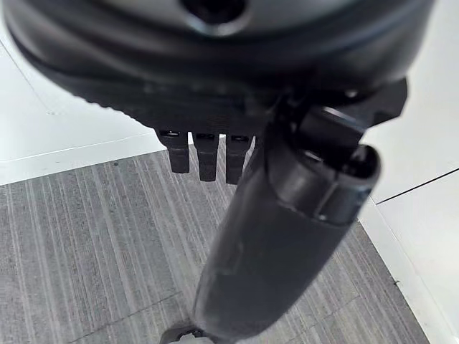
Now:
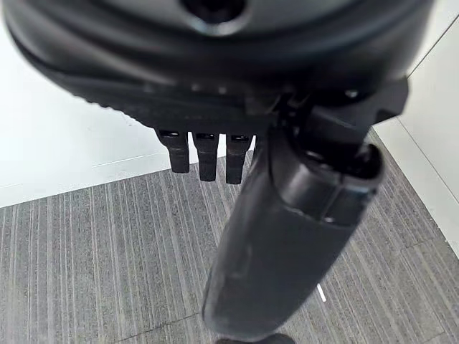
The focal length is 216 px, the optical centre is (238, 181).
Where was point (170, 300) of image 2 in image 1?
[111, 300]
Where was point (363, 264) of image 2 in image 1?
hidden
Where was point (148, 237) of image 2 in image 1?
[81, 237]
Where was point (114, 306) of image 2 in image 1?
[46, 314]
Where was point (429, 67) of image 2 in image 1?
hidden
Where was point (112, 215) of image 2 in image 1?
[37, 215]
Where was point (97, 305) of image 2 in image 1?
[26, 315]
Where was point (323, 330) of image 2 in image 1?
hidden
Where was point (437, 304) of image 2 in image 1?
[351, 271]
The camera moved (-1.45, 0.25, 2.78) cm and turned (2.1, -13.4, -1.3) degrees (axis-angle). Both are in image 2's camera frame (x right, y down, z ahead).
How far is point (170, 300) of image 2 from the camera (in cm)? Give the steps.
Match in image 1: (111, 300)
Lens distortion: small
Without the rotation = (111, 300) rotated by (-2.1, 13.4, 1.3) degrees = (168, 296)
Disparity in y = 296 - 300 = -4 px, too small to triangulate
Depth by eye ≈ 56.8 cm
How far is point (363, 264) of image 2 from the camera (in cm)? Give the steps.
Match in image 1: hidden, so can't triangulate
Depth by eye ≈ 60.7 cm
